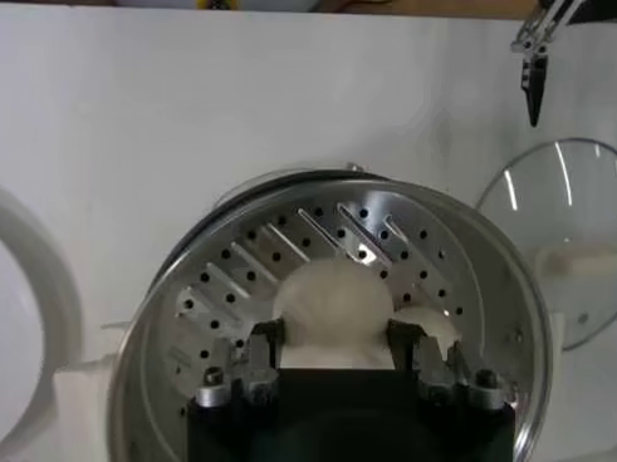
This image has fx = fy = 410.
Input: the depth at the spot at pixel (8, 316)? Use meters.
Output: 0.401 m
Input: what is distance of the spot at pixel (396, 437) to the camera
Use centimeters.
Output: 12.4 cm
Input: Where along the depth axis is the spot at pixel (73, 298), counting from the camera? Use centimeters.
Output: 42.4 cm
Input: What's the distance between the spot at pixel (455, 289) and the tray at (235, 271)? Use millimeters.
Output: 181 mm
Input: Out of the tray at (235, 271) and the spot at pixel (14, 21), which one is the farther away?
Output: The spot at pixel (14, 21)
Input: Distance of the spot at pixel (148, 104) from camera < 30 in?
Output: Yes
